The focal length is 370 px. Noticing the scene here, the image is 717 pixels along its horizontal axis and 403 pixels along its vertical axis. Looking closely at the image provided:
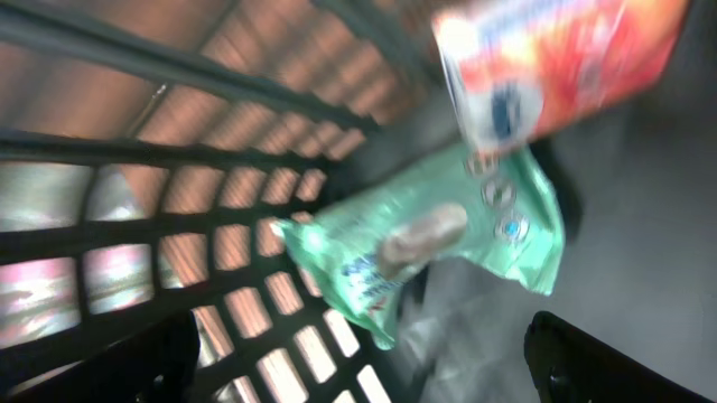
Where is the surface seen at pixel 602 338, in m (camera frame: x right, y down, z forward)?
(0.110, 0.062, 0.165)

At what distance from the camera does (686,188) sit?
0.478ft

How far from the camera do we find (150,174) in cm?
11.6

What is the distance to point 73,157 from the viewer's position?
0.093 metres

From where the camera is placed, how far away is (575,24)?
0.109 metres

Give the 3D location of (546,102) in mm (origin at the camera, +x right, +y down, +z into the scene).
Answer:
(64, -35, 125)

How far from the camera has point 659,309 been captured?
0.154m

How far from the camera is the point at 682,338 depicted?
0.152 meters

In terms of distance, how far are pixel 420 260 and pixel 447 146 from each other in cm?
5.9

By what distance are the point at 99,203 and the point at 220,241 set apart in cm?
5.0

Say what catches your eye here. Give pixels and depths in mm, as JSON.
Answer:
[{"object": "orange-red packet", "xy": [560, 61], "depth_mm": 116}, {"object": "green packet", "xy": [431, 252], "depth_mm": 160}]

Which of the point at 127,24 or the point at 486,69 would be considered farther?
the point at 486,69

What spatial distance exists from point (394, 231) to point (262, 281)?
0.067m

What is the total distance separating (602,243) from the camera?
0.526 ft

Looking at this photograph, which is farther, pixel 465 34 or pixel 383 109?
pixel 383 109

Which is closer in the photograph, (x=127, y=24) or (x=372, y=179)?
(x=127, y=24)

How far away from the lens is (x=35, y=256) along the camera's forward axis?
10.0cm

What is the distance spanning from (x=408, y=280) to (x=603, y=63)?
134 mm
